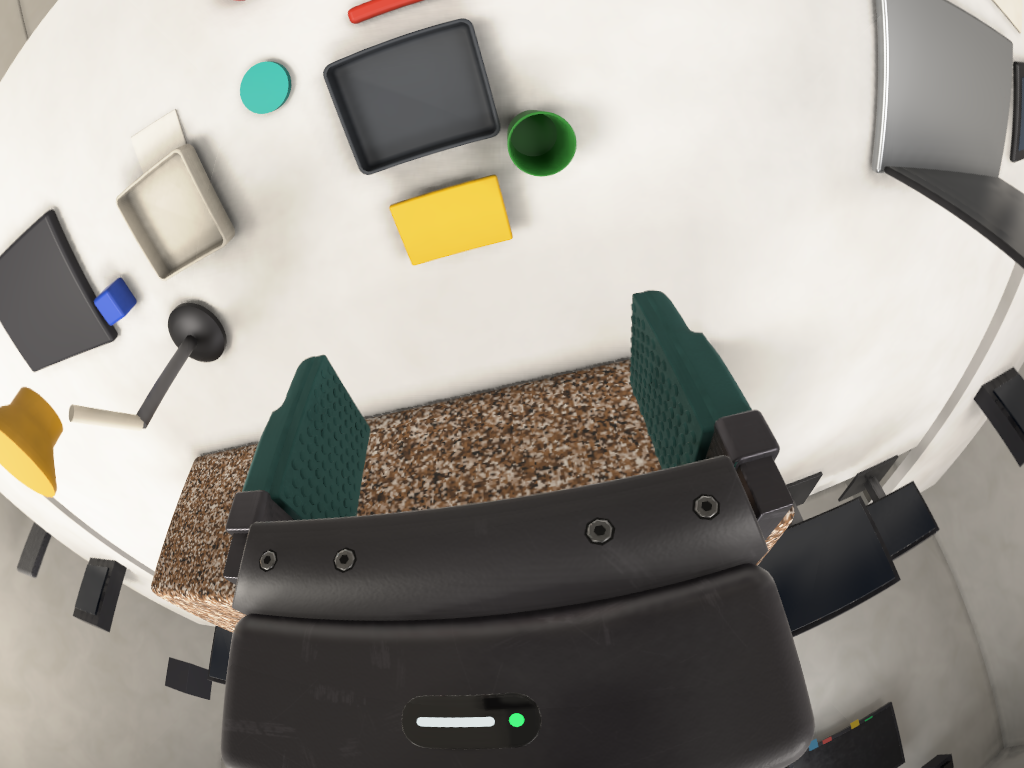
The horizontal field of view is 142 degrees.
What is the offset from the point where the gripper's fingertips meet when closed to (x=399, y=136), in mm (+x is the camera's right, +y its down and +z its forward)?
(-100, -235, 211)

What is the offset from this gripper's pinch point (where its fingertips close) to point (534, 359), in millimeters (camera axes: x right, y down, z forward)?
(40, -29, 436)

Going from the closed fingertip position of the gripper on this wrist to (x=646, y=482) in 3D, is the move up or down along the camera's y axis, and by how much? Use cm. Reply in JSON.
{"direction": "down", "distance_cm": 2.1}

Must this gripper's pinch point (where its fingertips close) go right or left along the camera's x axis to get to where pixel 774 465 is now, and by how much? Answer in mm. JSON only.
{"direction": "right", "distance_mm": 60}

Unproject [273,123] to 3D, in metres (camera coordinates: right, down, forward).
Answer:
(-0.243, -0.265, 0.314)

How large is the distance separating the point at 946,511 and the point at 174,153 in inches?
180.67

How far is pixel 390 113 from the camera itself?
325mm

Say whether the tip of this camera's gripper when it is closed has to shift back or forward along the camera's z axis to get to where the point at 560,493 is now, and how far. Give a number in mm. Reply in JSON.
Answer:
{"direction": "back", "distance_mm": 64}

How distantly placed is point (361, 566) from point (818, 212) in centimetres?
63.0

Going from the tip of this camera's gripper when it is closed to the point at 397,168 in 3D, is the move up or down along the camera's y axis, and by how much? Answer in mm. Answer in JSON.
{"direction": "up", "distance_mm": 215}

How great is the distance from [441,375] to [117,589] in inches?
83.83

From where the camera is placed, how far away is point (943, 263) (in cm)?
47.1

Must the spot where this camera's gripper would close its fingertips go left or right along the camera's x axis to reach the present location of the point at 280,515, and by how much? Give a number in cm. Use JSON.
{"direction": "left", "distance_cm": 4.8}

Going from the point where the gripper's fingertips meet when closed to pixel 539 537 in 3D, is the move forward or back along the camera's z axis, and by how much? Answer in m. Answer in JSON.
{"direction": "back", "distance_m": 0.070}

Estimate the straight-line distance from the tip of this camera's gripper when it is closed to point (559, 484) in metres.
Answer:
0.352

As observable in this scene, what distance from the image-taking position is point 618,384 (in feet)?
1.776

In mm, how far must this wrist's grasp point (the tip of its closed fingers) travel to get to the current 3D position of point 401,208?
307

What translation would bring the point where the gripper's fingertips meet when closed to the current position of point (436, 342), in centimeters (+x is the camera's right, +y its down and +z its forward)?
(-9.0, -4.9, 40.1)

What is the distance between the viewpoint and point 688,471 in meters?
0.064

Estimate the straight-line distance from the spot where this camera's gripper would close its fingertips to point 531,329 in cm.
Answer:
40.7
